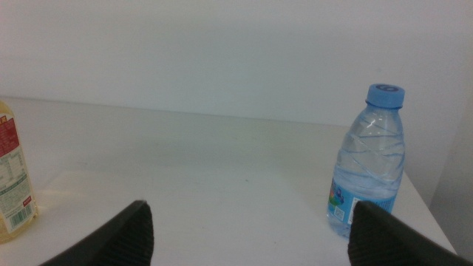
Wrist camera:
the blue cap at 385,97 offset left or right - 4.8 inches right
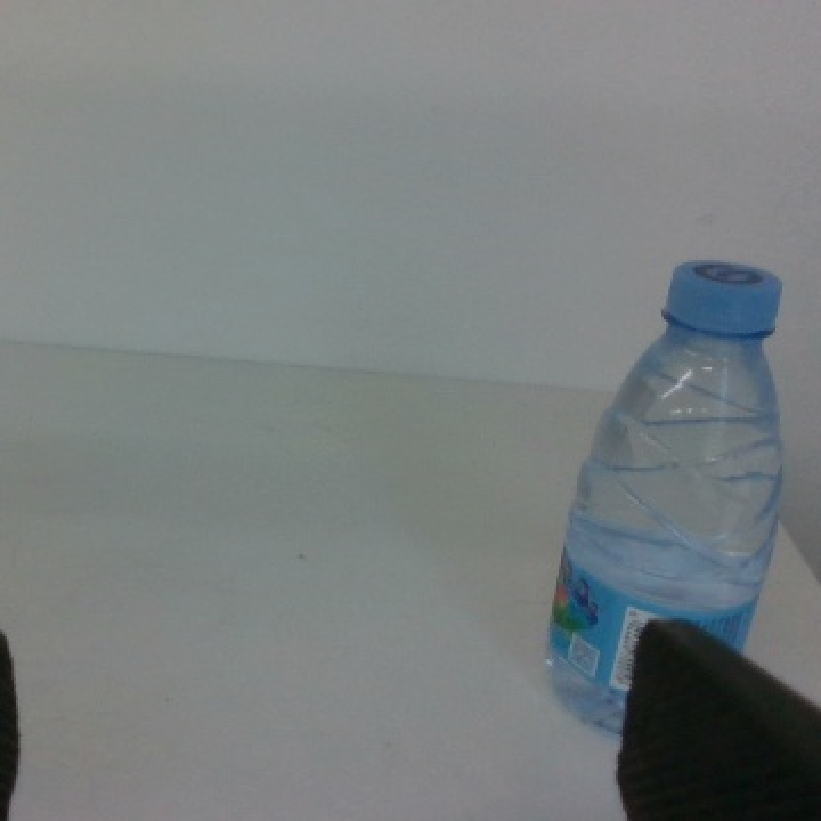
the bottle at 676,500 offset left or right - 4.6 inches right
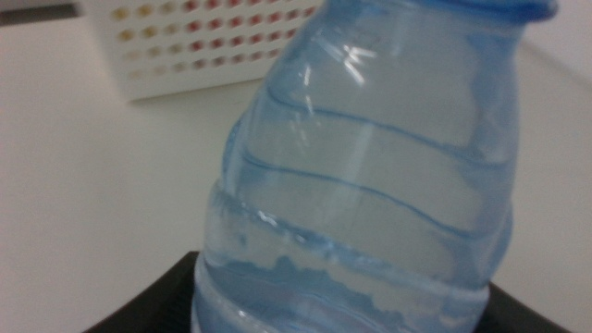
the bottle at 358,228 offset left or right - 1.3 inches right
